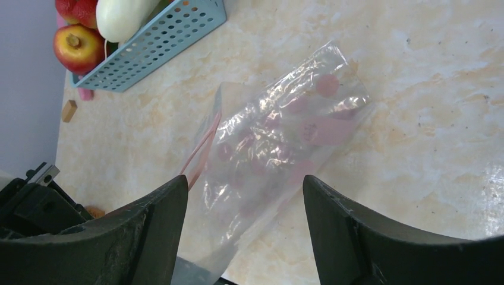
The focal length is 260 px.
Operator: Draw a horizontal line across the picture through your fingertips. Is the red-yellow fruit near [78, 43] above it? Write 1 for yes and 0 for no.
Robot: 1
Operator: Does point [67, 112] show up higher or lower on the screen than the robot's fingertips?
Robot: Higher
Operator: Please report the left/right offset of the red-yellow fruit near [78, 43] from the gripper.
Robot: 9.5 inches to the left
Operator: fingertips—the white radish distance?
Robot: Roughly 11.3 inches
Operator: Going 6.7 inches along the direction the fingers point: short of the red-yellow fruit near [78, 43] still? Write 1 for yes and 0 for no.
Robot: 1
